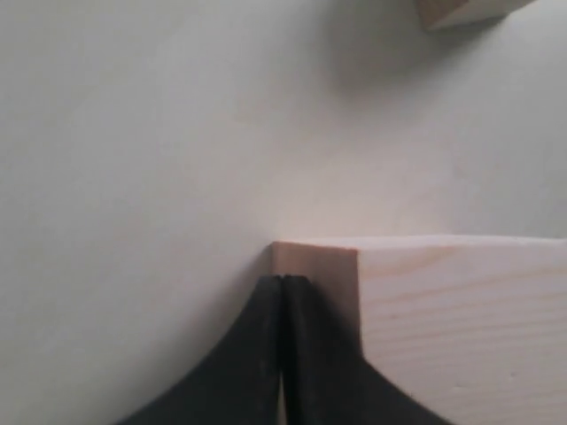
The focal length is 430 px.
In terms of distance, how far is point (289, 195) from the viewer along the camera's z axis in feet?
0.55

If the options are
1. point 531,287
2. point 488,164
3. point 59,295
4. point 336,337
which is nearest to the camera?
point 336,337

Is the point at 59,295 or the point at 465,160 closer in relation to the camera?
the point at 59,295

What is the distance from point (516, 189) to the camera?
19.6 centimetres

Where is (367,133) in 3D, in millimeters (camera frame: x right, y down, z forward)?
(35, -24, 178)

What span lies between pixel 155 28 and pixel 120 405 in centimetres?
13.0

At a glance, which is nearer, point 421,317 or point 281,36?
point 421,317

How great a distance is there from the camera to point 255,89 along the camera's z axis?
0.548 feet

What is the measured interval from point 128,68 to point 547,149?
7.25 inches

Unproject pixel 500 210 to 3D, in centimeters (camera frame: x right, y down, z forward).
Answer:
(9.6, 0.8, 19.3)

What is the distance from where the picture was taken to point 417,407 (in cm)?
6.3

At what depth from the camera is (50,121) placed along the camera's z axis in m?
0.15

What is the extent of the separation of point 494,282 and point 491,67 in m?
0.13

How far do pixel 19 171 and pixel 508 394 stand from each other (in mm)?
154

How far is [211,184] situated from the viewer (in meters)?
0.16

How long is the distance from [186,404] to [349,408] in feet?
0.07

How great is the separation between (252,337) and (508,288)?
0.208 ft

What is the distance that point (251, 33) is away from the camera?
0.17 metres

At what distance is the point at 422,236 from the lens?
17.1 cm

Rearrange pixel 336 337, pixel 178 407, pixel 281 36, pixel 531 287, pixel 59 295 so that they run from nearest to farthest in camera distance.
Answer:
pixel 178 407, pixel 336 337, pixel 531 287, pixel 59 295, pixel 281 36

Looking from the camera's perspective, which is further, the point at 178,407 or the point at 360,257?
the point at 360,257

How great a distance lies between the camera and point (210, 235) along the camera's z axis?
0.518 ft

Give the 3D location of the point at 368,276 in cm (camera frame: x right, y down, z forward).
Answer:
(1.9, 1.8, 9.5)
